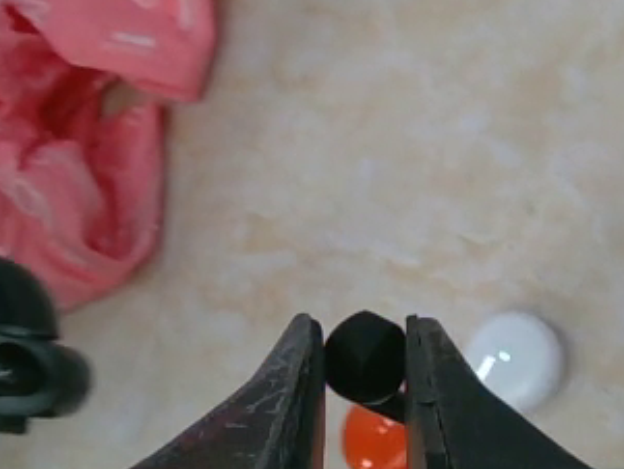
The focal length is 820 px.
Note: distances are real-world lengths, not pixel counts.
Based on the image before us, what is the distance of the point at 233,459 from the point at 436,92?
1.409 ft

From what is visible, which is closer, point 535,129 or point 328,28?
point 535,129

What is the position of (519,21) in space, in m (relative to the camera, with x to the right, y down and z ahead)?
(0.125, -0.128, 0.477)

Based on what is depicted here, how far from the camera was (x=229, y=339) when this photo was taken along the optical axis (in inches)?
19.91

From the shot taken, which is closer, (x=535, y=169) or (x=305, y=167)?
(x=535, y=169)

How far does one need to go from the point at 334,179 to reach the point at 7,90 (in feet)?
0.76

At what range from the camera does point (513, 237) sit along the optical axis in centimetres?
42.8

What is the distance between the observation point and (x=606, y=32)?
17.40 inches

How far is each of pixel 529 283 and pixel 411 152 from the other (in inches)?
4.54

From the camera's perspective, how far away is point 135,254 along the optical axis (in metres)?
0.55

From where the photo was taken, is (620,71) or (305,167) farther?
(305,167)

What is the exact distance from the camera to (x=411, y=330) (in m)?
0.13

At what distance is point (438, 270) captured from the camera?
445 millimetres

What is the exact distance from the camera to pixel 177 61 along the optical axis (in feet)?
1.90

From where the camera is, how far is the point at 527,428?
0.09m

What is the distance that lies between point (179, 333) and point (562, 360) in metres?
0.25

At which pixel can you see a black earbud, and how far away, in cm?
(365, 366), 14.4 cm

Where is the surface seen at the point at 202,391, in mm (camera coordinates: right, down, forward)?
(-65, 94, 502)
